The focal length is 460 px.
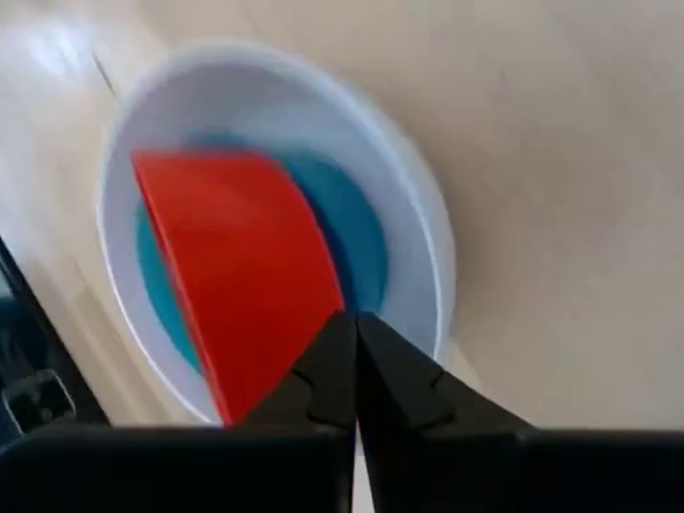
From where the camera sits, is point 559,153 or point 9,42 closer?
point 559,153

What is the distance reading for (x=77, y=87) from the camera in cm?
27.2

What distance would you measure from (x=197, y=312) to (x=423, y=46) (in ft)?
0.404

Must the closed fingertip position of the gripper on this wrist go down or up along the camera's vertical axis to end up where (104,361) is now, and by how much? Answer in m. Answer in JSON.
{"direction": "down", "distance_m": 0.064}

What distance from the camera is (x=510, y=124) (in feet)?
0.532

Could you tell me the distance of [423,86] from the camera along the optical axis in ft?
0.566

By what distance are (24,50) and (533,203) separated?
0.324m

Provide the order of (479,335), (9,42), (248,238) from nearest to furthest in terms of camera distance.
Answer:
1. (248,238)
2. (479,335)
3. (9,42)

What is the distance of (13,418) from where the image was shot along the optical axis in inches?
13.73

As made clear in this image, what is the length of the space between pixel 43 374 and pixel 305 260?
0.353 m

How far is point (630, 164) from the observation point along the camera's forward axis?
0.149 meters

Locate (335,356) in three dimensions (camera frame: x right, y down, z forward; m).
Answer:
(-0.001, 0.017, 0.080)

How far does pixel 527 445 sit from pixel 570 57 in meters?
0.147

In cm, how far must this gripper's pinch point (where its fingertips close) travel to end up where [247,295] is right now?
3.4

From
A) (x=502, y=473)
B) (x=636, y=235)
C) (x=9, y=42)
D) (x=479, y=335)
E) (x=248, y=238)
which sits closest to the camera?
(x=502, y=473)

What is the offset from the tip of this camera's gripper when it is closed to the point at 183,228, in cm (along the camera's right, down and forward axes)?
(-4.7, -2.6, 1.6)

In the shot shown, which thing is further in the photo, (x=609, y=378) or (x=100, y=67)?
(x=100, y=67)

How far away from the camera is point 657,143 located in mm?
144

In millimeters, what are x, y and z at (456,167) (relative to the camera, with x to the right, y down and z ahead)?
(43, -33, 175)

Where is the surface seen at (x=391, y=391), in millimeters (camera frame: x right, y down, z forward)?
(7, 20, 70)

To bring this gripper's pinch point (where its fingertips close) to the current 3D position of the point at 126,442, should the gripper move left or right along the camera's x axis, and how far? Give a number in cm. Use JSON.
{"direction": "left", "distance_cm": 1.9}

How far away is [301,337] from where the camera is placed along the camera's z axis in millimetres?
129

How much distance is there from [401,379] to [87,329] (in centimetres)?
34.9

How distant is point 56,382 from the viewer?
0.374 metres

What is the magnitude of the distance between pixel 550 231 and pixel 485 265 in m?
0.026

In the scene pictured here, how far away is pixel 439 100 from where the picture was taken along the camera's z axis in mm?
171

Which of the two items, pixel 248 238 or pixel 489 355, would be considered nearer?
pixel 248 238
